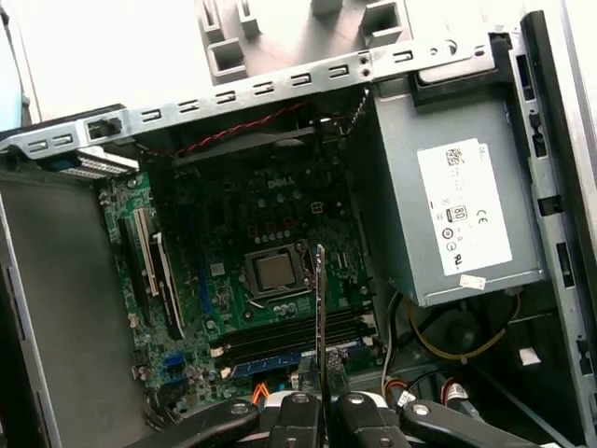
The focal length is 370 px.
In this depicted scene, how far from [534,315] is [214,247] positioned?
0.894 feet

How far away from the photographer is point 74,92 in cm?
38.0

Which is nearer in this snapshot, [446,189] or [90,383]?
[446,189]

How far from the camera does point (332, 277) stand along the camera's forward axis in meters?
0.368

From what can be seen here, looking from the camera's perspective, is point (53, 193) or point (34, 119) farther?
point (34, 119)

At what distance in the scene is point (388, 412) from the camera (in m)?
0.116

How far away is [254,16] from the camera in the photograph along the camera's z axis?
0.348 m

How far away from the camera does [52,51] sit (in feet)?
1.246

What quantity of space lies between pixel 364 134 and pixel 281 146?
63 millimetres

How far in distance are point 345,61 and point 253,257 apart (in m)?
0.210

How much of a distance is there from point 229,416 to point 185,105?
16.9 centimetres

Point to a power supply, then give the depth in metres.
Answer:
[448,206], 0.224 metres

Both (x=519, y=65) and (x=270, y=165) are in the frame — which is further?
(x=270, y=165)

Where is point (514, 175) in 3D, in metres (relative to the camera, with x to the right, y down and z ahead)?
(0.132, -0.032, 0.223)

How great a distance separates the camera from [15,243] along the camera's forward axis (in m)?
0.255

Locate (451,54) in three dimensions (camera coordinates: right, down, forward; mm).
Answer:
(88, -100, 209)

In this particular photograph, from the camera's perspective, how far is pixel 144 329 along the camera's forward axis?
1.217 feet

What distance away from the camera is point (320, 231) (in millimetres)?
367
